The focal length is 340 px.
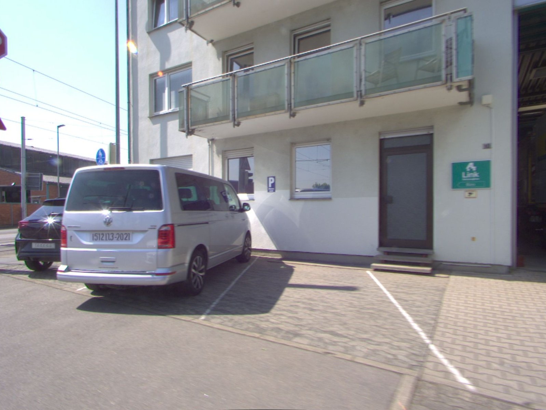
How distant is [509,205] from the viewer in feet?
20.7

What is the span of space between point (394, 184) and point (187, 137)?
20.6ft

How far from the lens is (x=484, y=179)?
21.2 ft

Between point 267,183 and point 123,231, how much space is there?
4968 mm

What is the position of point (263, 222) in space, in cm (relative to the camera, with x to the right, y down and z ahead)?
(-27, 47, 900)

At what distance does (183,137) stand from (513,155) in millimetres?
8448

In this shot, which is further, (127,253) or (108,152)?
(108,152)

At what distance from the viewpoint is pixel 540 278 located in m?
6.03

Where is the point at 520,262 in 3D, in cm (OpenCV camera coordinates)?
(492, 110, 680)

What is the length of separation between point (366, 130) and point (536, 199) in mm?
7934

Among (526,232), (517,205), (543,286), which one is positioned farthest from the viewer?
(526,232)

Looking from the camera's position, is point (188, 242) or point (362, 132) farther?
point (362, 132)

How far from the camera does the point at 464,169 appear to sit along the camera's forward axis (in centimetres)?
664

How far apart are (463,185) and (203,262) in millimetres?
5163

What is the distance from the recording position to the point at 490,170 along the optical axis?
21.1ft

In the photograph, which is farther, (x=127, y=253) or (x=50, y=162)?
(x=50, y=162)

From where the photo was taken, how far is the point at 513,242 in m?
6.31

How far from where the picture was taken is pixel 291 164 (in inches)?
339

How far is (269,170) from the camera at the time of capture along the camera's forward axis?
8.92 metres

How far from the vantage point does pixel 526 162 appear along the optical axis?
1209 cm

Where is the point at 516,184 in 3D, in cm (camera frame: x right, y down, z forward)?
(464, -37, 654)

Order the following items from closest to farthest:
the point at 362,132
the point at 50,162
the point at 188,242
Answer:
the point at 188,242, the point at 362,132, the point at 50,162

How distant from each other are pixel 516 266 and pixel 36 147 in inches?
1934
